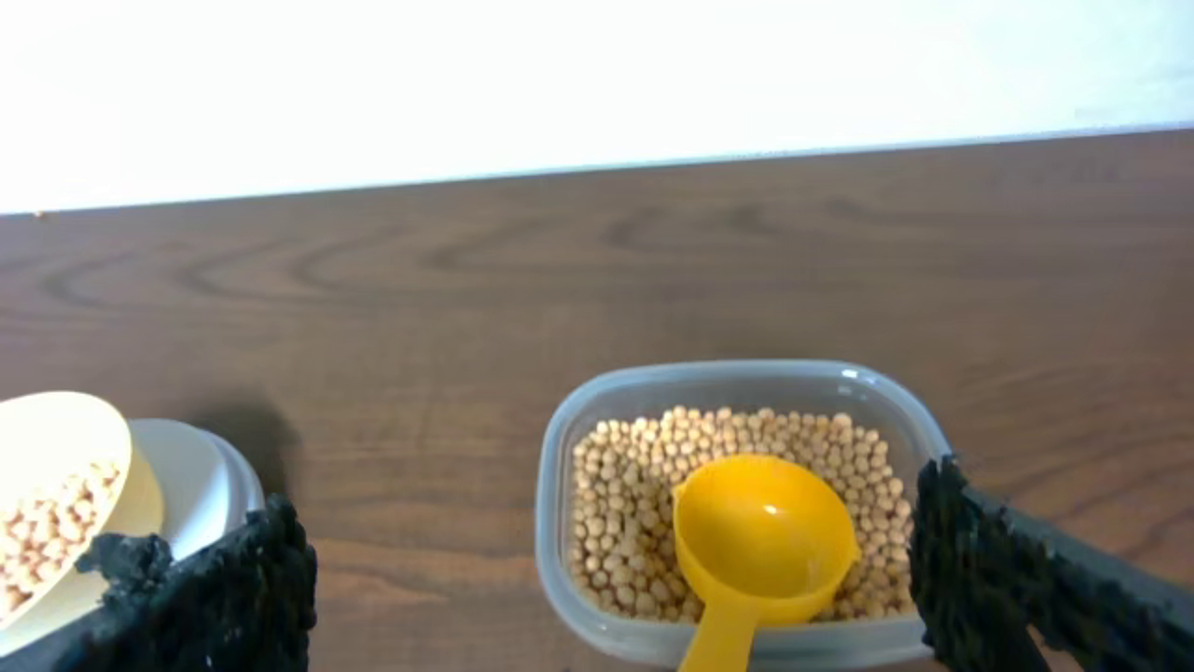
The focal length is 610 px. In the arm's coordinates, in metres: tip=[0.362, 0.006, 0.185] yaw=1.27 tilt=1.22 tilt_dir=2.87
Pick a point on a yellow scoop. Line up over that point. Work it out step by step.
Yellow scoop: at (769, 553)
Spot straight below the gripper: below the picture
Error right in the picture ≈ 0.059 m
Error up in the picture ≈ 0.065 m
Picture right, in the arm's axes = (cos(yaw), sin(yaw)) = (cos(1.27), sin(1.27)) = (0.296, 0.955)
Picture up, in the arm's axes = (-sin(yaw), cos(yaw)) = (-0.955, 0.296)
Move = error right * picture right + error up * picture up = 0.059 * (0.296, 0.955) + 0.065 * (-0.955, 0.296) = (-0.045, 0.076) m
Goal = tip + move = (0.362, 0.006) + (-0.045, 0.076) = (0.317, 0.082) m
Distance to move = sqrt((-0.045)^2 + 0.076^2) = 0.088 m
Lined up already (within 0.02 m)? 0.088 >= 0.02, so no
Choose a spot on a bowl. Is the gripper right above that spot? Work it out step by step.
Bowl: at (810, 385)
Spot straight below the gripper: below the picture
Error right in the picture ≈ 0.088 m
Error up in the picture ≈ 0.134 m
Picture right, in the arm's axes = (cos(yaw), sin(yaw)) = (cos(1.27), sin(1.27)) = (0.296, 0.955)
Picture up, in the arm's axes = (-sin(yaw), cos(yaw)) = (-0.955, 0.296)
Move = error right * picture right + error up * picture up = 0.088 * (0.296, 0.955) + 0.134 * (-0.955, 0.296) = (-0.102, 0.124) m
Goal = tip + move = (0.362, 0.006) + (-0.102, 0.124) = (0.260, 0.130) m
Distance to move = sqrt((-0.102)^2 + 0.124^2) = 0.161 m
Lined up (within 0.02 m)? 0.161 >= 0.02, so no
